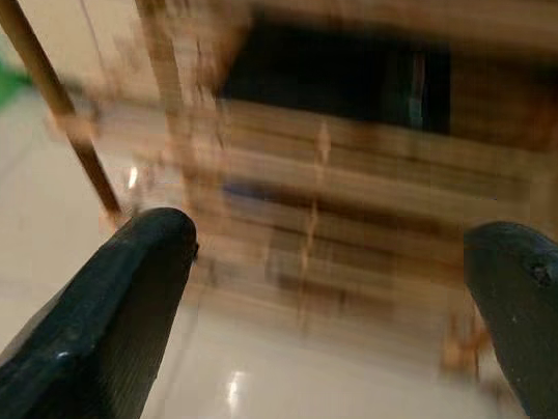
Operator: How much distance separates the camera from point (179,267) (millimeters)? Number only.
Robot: 94
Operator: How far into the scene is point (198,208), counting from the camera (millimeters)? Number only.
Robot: 801
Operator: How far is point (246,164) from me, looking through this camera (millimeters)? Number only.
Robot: 457
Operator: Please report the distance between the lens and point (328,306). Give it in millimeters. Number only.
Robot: 849
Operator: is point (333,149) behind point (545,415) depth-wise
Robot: Yes
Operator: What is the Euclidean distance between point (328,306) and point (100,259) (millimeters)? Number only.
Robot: 809
